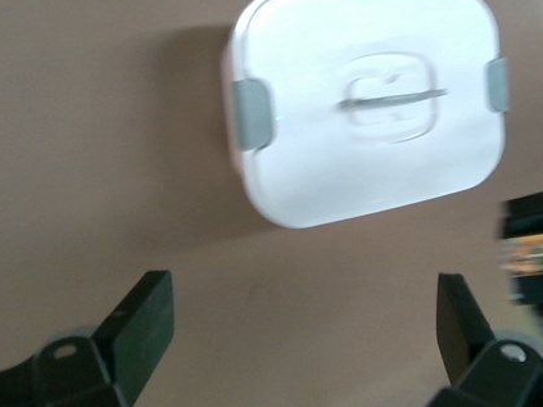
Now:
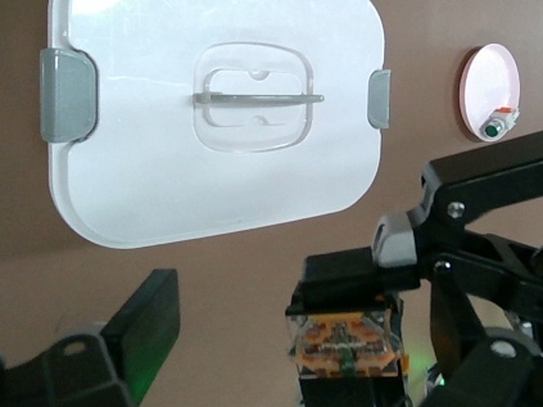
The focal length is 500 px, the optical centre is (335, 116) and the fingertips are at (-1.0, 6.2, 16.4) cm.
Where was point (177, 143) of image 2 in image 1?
[333, 141]
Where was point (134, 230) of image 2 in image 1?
[310, 212]
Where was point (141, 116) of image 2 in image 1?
[305, 123]
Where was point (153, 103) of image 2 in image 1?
[312, 112]
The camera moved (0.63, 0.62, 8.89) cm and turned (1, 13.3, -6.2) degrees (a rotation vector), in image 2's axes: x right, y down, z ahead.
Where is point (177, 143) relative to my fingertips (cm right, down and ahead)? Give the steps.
Same point in image 1: (333, 141)
Lens distortion: small
With the camera's turn undone = (333, 141) rotated by (-1, -13.3, 6.2) degrees = (212, 144)
Parallax in x = 212 − 177 = 35 px
Pixels from centre = 212 − 335 = -123 px
Depth = (focal length × move right − pixels from centre × move ahead) / parallax = (500 × 0.63 − (-123) × 8.89) / 35 = (315 − (-1093.47)) / 35 = 1408.47 / 35 = 40.2 cm
Right of the camera = (x − centre x) × depth / focal length = (177 − 335) × 40.2 / 500 = -12.7 cm
Down from the camera = (y − centre y) × depth / focal length = (143 − 116) × 40.2 / 500 = 2.2 cm
Offset = (right, down, depth) − fingertips = (-12.7, 2.2, 40.2) − (-1.0, 6.2, 16.4) = (-11.7, -4.0, 23.8) cm
Would the fingertips close on that exact spot? no
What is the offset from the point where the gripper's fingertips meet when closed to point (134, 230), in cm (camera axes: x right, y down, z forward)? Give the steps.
Same point in image 1: (310, 212)
Lens distortion: small
With the camera's turn undone = (310, 212) rotated by (-1, -13.3, 6.2) degrees = (179, 215)
Parallax in x = 179 − 134 = 45 px
Pixels from centre = 179 − 335 = -156 px
Depth = (focal length × move right − pixels from centre × move ahead) / parallax = (500 × 0.63 − (-156) × 8.89) / 45 = (315 − (-1386.84)) / 45 = 1701.84 / 45 = 37.8 cm
Right of the camera = (x − centre x) × depth / focal length = (134 − 335) × 37.8 / 500 = -15.2 cm
Down from the camera = (y − centre y) × depth / focal length = (230 − 116) × 37.8 / 500 = 8.6 cm
Offset = (right, down, depth) − fingertips = (-15.2, 8.6, 37.8) − (-1.0, 6.2, 16.4) = (-14.2, 2.4, 21.4) cm
Would the fingertips close on that exact spot? no
